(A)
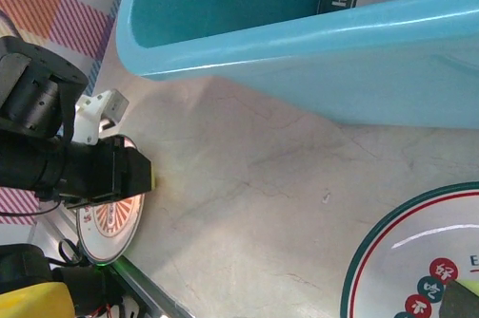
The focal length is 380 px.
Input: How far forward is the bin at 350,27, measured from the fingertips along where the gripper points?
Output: 0.044 metres.
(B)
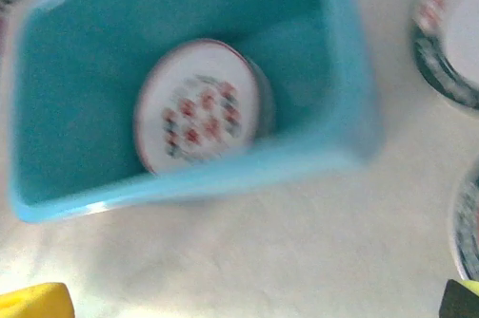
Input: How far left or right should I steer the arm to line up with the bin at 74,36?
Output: Left 0.198 metres.
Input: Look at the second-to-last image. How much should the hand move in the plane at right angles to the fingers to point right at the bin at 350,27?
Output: Right 0.027 metres, then up 0.060 metres.
